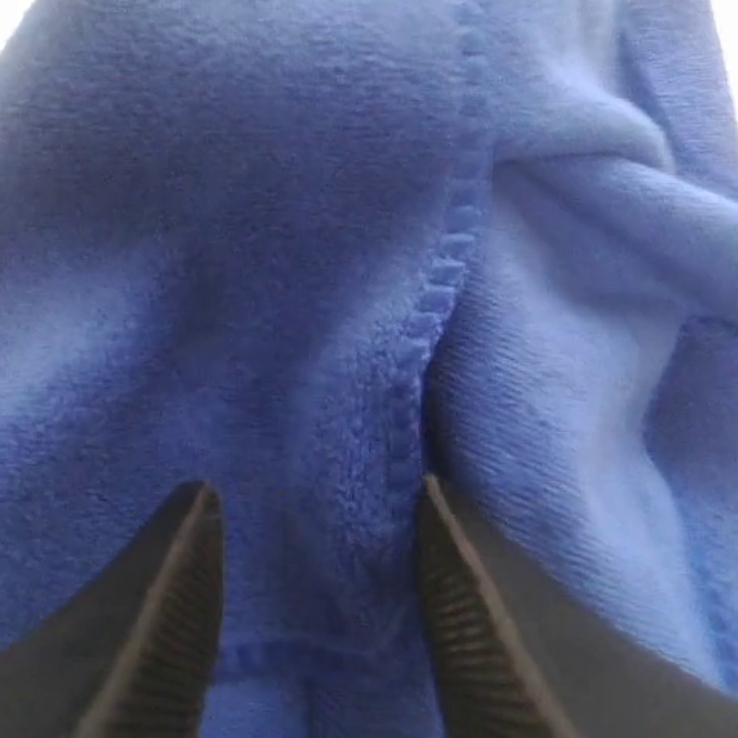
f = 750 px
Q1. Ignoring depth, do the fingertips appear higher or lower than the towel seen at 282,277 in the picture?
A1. Lower

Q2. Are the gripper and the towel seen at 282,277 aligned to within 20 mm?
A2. Nope

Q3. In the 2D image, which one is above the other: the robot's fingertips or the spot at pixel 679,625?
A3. The robot's fingertips

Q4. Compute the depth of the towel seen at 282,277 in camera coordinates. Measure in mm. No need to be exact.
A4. 128

